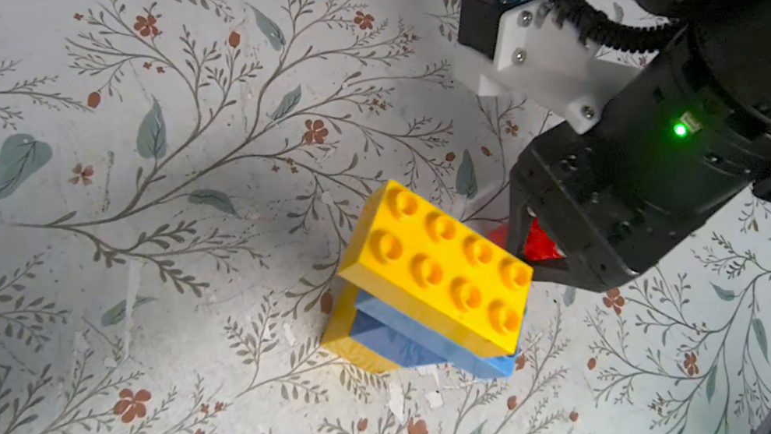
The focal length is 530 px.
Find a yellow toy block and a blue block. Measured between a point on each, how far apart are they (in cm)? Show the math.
Yellow toy block: pixel (418, 259), depth ≈ 17.4 cm
Blue block: pixel (403, 320), depth ≈ 19.4 cm
Offset across the image ≈ 2.4 cm
Depth offset = 19.4 − 17.4 = 2.0 cm
Total distance = √(offset across the image² + depth offset²) = √(2.4² + 2.0²) = 3.1 cm
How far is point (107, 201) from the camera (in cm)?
25.1
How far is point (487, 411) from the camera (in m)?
0.302
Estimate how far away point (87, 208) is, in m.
0.247
